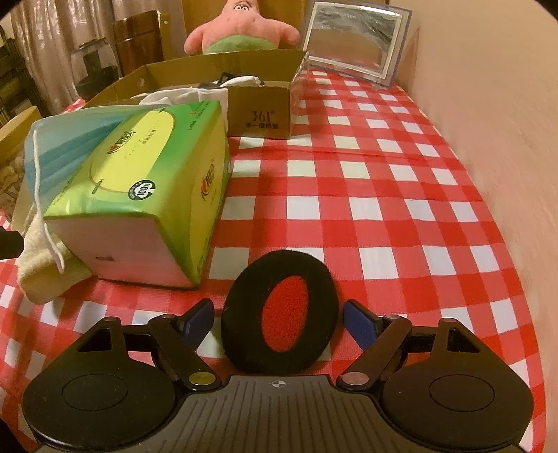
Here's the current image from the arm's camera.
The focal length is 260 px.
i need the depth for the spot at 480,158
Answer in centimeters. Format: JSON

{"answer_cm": 23.1}

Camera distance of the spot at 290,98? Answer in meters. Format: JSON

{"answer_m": 0.243}

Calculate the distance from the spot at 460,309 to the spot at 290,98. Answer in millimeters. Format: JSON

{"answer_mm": 251}

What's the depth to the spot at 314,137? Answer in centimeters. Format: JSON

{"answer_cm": 28.8}

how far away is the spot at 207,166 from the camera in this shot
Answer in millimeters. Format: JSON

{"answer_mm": 175}

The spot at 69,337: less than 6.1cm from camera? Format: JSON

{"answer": false}

